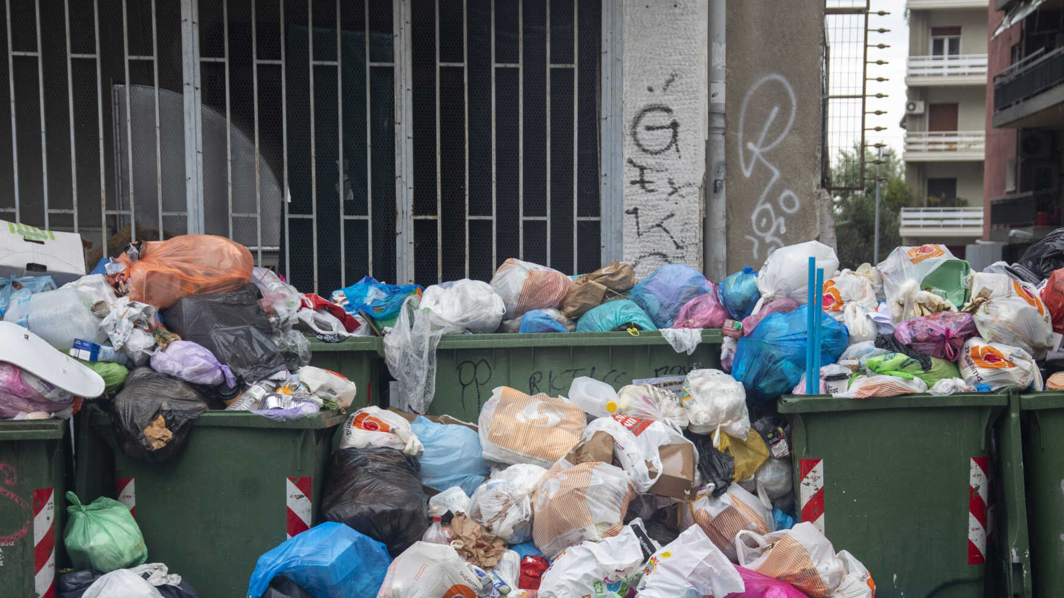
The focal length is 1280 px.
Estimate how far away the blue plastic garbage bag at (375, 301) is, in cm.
607.4
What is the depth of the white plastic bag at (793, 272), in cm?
586.3
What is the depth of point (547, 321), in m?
5.92
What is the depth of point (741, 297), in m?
5.98
